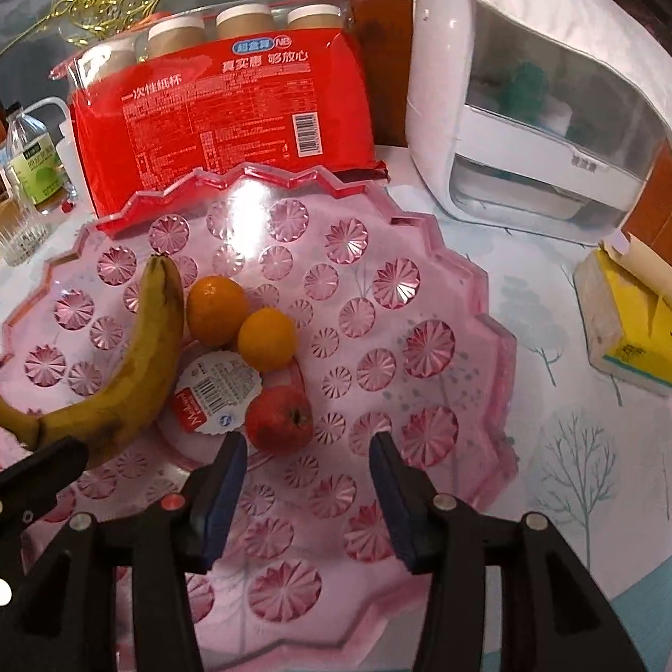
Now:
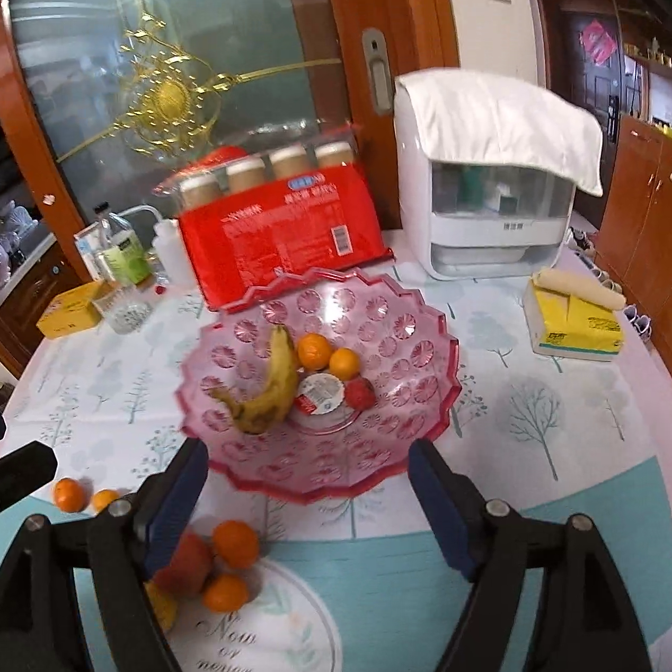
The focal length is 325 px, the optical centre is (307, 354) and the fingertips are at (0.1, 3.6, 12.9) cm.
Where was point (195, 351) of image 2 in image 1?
[30, 301]
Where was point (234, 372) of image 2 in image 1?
[86, 338]
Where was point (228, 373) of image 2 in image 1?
[75, 340]
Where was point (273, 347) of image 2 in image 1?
[140, 299]
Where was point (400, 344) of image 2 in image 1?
[382, 316]
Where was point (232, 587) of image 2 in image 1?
out of view
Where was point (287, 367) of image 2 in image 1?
[157, 337]
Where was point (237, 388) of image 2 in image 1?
[85, 367]
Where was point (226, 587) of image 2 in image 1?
out of view
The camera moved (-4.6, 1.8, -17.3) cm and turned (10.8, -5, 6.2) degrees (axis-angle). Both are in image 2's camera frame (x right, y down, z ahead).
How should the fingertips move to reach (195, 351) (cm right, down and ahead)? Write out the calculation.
Match in image 1: (30, 301)
Lens distortion: too large to triangulate
Depth by eye ≈ 33.9 cm
Right of the camera ≈ -12.2 cm
Down from the camera ≈ -0.4 cm
Offset = (right, down, depth) - fingertips = (-12.2, -0.4, 33.9) - (0.1, 3.6, 12.9) = (-12.3, -4.0, 21.0) cm
Would the fingertips close on that exact spot? no
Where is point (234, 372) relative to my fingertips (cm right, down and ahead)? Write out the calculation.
Match in image 1: (86, 338)
Lens distortion: too large to triangulate
Depth by eye ≈ 35.5 cm
Right of the camera = (x - centre x) × depth / focal length = (234 - 307) × 35.5 / 325 = -8.0 cm
Down from the camera = (y - centre y) × depth / focal length = (372 - 354) × 35.5 / 325 = 2.0 cm
Offset = (right, down, depth) - fingertips = (-8.0, 2.0, 35.5) - (0.1, 3.6, 12.9) = (-8.1, -1.6, 22.6) cm
Would the fingertips close on that exact spot? no
